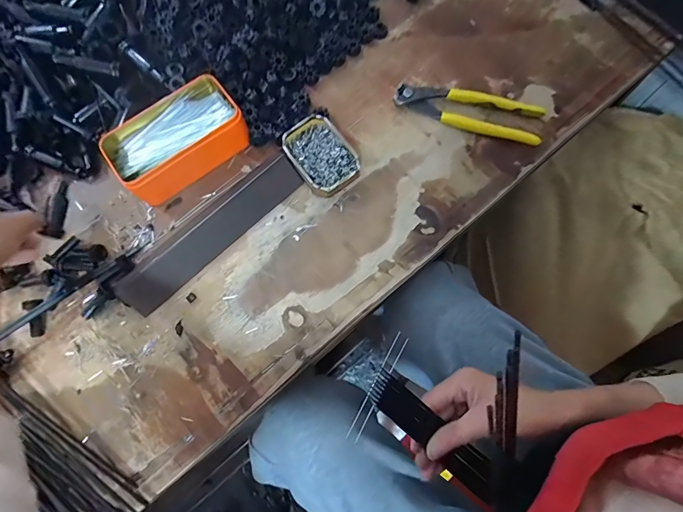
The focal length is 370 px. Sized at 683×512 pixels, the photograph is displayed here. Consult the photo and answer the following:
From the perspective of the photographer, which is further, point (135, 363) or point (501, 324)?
point (501, 324)

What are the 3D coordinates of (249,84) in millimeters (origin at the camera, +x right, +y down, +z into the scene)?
(-104, -193, 416)

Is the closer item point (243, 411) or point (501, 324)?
point (243, 411)

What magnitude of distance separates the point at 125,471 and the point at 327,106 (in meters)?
0.425

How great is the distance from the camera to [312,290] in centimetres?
38.2

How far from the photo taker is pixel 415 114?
0.422 metres

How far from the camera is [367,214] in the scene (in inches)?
15.79

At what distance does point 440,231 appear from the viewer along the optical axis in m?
0.388

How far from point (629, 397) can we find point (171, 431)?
1.425ft

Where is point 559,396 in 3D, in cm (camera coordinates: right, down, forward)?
(20.6, 13.3, 34.9)

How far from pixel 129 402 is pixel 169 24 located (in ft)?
1.356

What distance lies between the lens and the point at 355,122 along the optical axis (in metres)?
0.429

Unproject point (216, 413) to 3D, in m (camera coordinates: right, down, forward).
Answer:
(-0.119, 0.150, 0.352)

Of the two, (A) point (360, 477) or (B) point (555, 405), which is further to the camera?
(A) point (360, 477)

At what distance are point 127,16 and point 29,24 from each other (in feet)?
0.330

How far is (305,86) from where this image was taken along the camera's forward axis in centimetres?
43.8

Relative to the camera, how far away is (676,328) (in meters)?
0.763

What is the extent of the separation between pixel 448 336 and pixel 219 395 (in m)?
0.251

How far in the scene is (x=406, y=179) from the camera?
1.335 feet

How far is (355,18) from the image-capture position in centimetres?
45.1

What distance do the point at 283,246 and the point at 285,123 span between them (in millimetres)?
141
